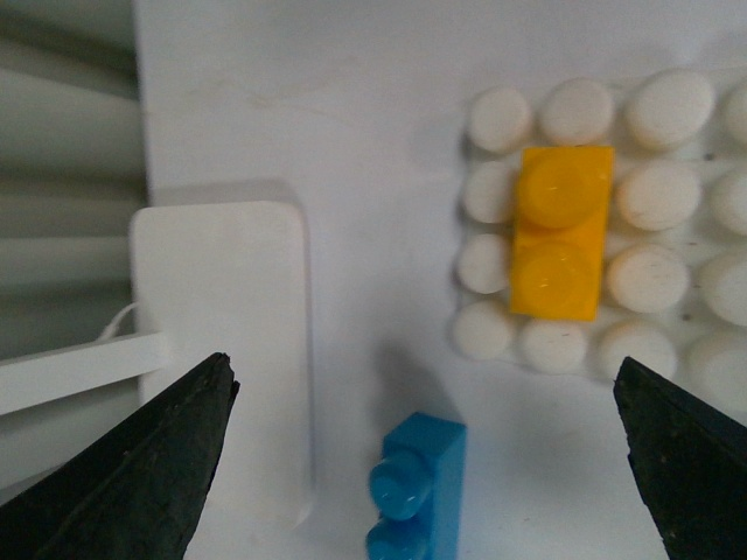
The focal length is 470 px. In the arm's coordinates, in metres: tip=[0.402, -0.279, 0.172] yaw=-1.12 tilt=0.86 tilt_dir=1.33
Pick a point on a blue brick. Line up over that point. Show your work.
Blue brick: pixel (416, 481)
Spot straight below the gripper: (606, 327)
Offset right in the image ≈ -0.072 m
Offset up in the image ≈ -0.078 m
Image right, in the arm's axes = (cos(yaw), sin(yaw)) = (cos(-1.12), sin(-1.12)) = (0.436, -0.900)
Image up, in the arm's axes = (-sin(yaw), cos(yaw)) = (0.900, 0.436)
Move = offset right * image right + offset up * image up = -0.072 * (0.436, -0.900) + (-0.078) * (0.900, 0.436) = (-0.102, 0.031) m
Goal = tip + move = (0.402, -0.279) + (-0.102, 0.031) = (0.300, -0.248) m
Distance to move = sqrt((-0.102)^2 + 0.031^2) = 0.107 m
Lined up before moving (within 0.02 m)? 0.107 >= 0.02, so no
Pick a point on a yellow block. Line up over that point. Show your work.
Yellow block: pixel (564, 187)
Spot straight below the gripper: (606, 327)
Offset right in the image ≈ -0.009 m
Offset up in the image ≈ 0.060 m
Image right, in the arm's axes = (cos(yaw), sin(yaw)) = (cos(-1.12), sin(-1.12)) = (0.436, -0.900)
Image up, in the arm's axes = (-sin(yaw), cos(yaw)) = (0.900, 0.436)
Move = offset right * image right + offset up * image up = -0.009 * (0.436, -0.900) + 0.060 * (0.900, 0.436) = (0.050, 0.034) m
Goal = tip + move = (0.402, -0.279) + (0.050, 0.034) = (0.452, -0.245) m
Distance to move = sqrt(0.050^2 + 0.034^2) = 0.060 m
Lined up before moving (within 0.02 m)? 0.060 >= 0.02, so no
